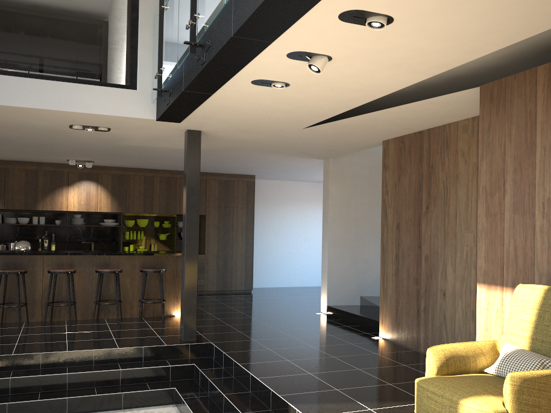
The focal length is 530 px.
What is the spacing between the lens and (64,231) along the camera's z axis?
1150cm

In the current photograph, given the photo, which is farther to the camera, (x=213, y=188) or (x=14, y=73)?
(x=213, y=188)

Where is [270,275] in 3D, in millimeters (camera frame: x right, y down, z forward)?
(-128, 1728, 13326)

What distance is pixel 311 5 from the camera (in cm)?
297

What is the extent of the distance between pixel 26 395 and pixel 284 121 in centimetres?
408

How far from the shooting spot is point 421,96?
618 cm

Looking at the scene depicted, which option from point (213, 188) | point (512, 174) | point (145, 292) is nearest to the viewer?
point (512, 174)

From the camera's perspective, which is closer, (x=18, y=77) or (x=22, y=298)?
(x=18, y=77)

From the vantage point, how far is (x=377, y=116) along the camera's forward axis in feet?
19.1

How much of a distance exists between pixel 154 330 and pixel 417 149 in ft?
14.0

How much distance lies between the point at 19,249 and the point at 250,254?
5.49 meters

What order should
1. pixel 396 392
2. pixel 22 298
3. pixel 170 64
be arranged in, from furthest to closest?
1. pixel 22 298
2. pixel 170 64
3. pixel 396 392

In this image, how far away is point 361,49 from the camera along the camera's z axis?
3.72 meters

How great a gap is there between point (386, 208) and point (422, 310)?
59.2 inches

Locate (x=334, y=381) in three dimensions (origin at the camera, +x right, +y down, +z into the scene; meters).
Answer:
(0.56, 1.67, 5.06)

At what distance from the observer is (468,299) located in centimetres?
571

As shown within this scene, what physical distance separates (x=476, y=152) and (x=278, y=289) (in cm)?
784

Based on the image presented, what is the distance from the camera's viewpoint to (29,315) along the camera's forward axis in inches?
310

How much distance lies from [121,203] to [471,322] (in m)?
7.79

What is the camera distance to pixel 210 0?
3804mm

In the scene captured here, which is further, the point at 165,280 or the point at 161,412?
the point at 165,280

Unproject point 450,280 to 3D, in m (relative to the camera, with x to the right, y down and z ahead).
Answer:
(1.96, 0.83, 5.98)

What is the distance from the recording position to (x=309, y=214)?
1378cm
